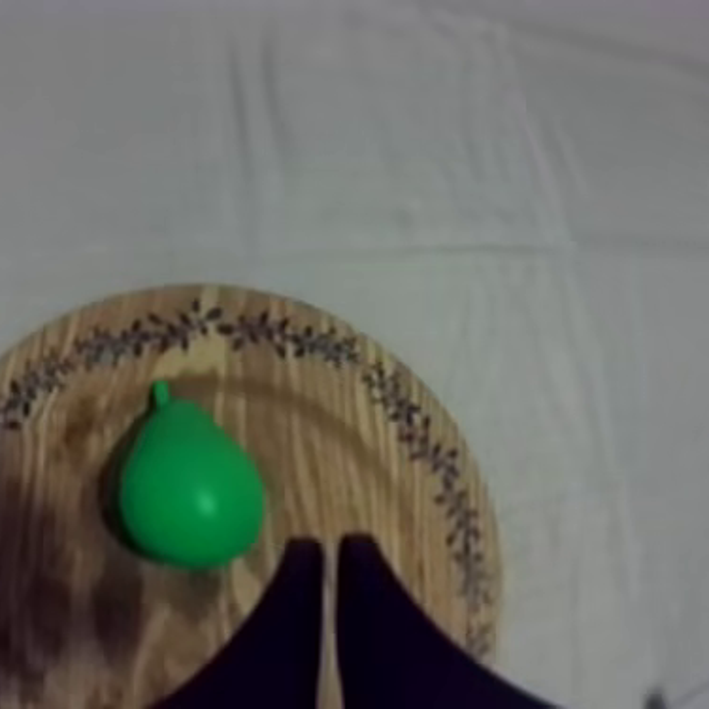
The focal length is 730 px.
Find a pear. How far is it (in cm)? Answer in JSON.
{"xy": [185, 493], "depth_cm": 32.8}
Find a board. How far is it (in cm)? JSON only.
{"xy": [332, 406], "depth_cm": 40.4}
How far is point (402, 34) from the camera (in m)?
0.516
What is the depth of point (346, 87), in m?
0.481
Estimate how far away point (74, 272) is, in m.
0.387
